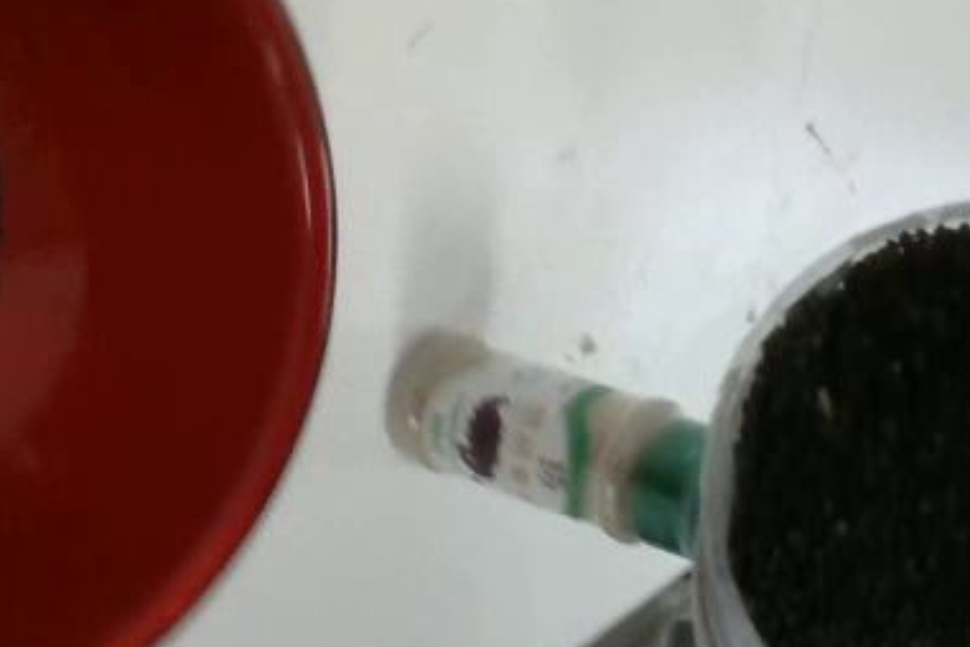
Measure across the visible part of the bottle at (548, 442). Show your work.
Actual span ≈ 3.4 cm
Opposite edges: (529, 500), (572, 374)
Apparent span = √((572 - 529)² + (500 - 374)²) = 133 px
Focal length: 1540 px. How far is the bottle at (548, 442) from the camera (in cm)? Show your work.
Distance from the camera = focal length × actual span / apparent span = 1540 × 3.4 / 133 = 39.4 cm
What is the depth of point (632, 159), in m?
0.473
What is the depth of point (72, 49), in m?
0.274
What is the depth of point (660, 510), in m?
0.373
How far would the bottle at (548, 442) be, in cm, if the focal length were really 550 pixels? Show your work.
Distance from the camera = focal length × actual span / apparent span = 550 × 3.4 / 133 = 14.1 cm
